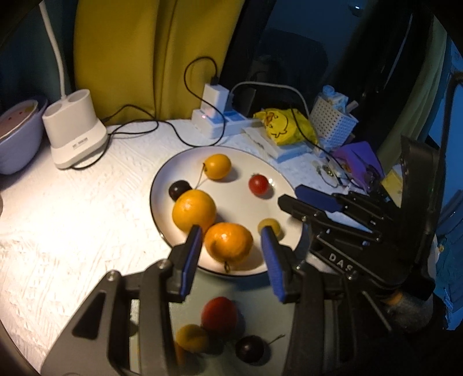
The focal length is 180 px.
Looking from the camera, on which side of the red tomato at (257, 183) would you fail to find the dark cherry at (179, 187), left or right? Right
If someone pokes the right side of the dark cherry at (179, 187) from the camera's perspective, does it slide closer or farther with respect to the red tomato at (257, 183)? Farther
